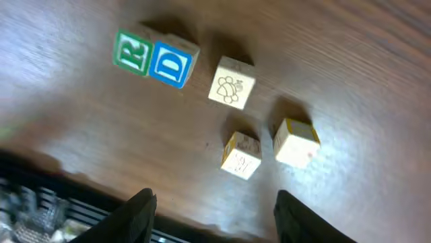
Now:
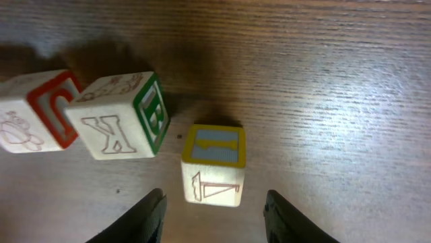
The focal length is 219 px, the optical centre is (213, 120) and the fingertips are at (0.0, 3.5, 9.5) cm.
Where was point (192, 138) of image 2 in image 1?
[288, 123]
